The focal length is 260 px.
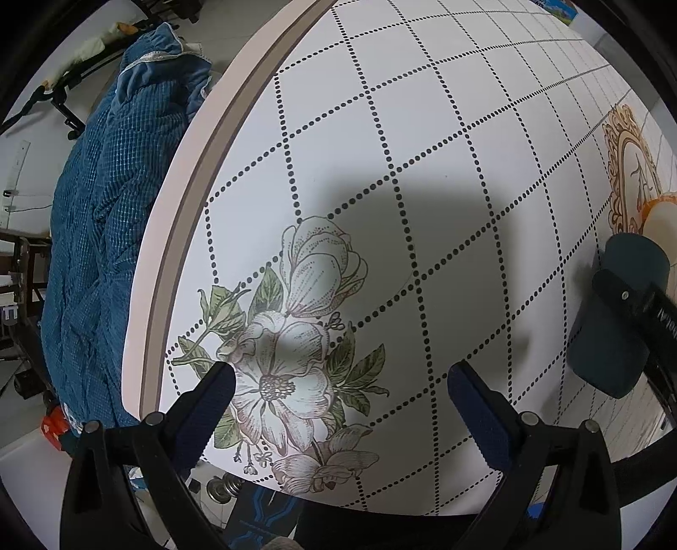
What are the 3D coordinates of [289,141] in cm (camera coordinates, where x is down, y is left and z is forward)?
(-8.7, 3.1, 13.5)

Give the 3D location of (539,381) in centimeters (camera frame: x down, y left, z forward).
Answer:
(6.8, -14.4, 13.7)

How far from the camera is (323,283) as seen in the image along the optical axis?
0.139 m

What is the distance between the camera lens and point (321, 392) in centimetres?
14.3

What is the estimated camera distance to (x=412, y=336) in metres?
0.139

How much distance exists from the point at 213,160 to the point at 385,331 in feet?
0.491

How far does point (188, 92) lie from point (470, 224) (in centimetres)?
70.3

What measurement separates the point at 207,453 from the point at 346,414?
0.116 m

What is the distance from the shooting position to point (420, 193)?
5.29 inches

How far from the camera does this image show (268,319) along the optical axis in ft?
0.462

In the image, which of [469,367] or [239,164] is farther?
[239,164]

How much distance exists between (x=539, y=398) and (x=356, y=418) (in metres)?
0.139

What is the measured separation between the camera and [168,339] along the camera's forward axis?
145 millimetres

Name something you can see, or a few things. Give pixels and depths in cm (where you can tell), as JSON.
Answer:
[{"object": "pale cup", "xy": [662, 216]}, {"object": "blue quilt", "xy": [114, 212]}, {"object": "round table", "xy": [423, 127], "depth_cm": 13.2}]

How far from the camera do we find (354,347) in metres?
0.140

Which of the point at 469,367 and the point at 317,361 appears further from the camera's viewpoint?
the point at 317,361

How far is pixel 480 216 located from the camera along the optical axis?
0.134m
